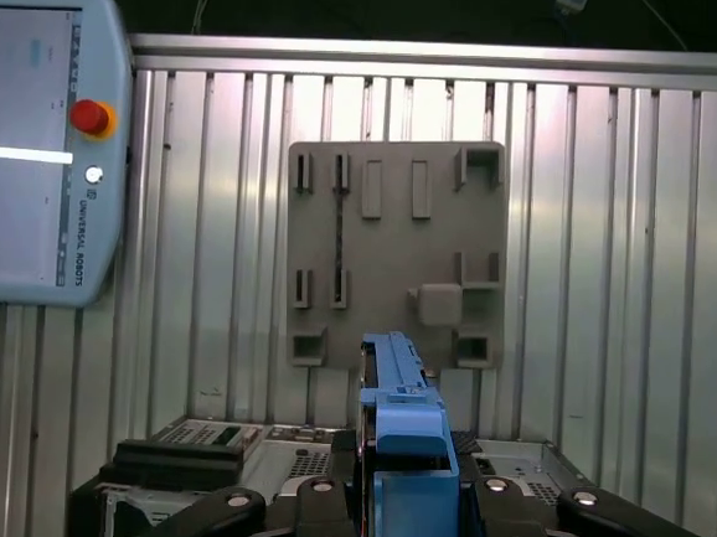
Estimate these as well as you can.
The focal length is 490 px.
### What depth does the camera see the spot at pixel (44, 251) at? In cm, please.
46.5 centimeters

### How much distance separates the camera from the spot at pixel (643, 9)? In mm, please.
1274 millimeters

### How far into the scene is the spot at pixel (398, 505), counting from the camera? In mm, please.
122 millimeters

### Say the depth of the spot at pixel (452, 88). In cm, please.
48.5 centimeters

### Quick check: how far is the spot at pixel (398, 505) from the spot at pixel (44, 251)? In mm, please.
465 millimeters

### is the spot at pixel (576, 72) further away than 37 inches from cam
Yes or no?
no

